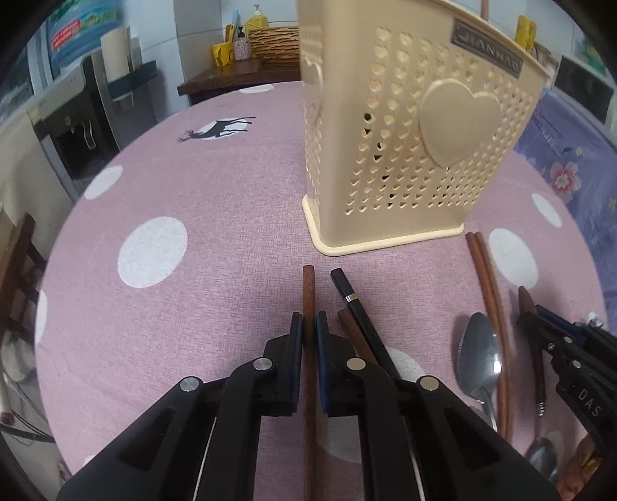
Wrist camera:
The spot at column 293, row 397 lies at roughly 66 mm from the camera.
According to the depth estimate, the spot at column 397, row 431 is 45 mm from the camera.
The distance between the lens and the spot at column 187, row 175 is 211 mm.
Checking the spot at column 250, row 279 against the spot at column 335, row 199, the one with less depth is the spot at column 335, row 199.
